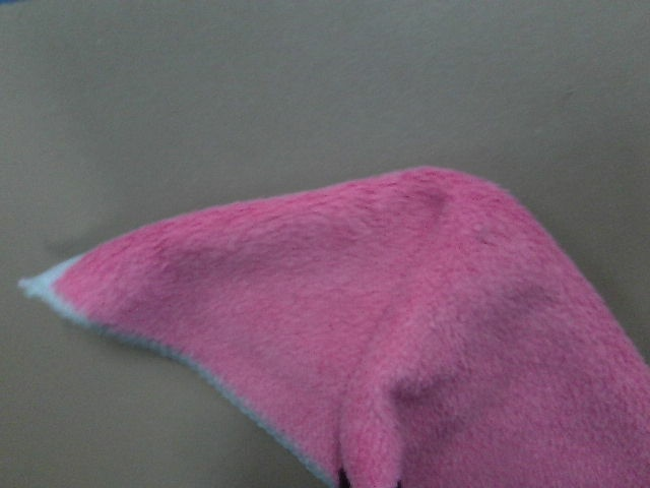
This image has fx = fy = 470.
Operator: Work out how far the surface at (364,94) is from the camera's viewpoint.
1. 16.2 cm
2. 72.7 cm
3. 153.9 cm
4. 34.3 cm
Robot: 1.
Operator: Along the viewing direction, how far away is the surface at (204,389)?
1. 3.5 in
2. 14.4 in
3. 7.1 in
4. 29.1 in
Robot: 3.
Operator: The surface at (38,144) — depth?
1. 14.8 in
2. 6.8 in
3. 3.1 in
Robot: 2.
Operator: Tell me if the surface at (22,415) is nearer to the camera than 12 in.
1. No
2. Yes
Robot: 2.
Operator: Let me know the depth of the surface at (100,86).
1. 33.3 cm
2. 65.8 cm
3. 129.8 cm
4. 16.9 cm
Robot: 4.
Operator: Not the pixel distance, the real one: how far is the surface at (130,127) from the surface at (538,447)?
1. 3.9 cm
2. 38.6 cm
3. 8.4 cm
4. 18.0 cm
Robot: 4.
